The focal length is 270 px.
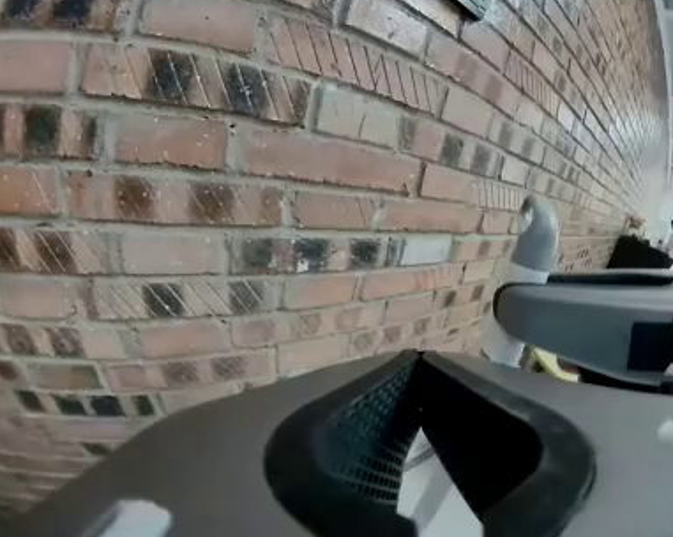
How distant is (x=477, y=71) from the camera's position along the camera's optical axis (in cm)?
30.3

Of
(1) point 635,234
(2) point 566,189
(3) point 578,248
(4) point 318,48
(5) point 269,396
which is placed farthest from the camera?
(1) point 635,234

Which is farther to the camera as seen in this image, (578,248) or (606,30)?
(578,248)

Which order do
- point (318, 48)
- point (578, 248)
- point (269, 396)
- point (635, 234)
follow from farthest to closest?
point (635, 234) > point (578, 248) > point (318, 48) > point (269, 396)

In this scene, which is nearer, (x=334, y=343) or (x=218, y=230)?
(x=218, y=230)

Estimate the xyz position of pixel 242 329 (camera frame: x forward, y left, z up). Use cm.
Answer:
(38.1, 12.9, -8.4)

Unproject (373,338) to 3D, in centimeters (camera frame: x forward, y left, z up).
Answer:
(49.9, -6.5, -13.1)

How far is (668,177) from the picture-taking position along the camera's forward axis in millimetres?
1226

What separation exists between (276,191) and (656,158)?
2.778m

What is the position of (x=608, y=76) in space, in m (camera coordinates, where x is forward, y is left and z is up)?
(0.425, -0.847, 0.627)

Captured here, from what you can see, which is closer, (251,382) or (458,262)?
(251,382)

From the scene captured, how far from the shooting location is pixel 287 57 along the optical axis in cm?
23.5

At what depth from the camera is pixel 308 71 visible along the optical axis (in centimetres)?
24.9

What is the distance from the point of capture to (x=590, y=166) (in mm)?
600

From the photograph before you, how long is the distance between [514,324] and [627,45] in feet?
4.404

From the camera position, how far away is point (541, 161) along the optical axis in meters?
0.467

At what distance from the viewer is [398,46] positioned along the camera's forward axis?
256mm

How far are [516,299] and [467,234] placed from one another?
1.374 ft

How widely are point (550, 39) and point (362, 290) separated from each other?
646 millimetres

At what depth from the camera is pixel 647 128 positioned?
753mm

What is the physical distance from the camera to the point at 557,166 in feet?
1.665

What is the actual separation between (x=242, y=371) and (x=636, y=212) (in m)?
2.732

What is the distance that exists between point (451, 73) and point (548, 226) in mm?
328
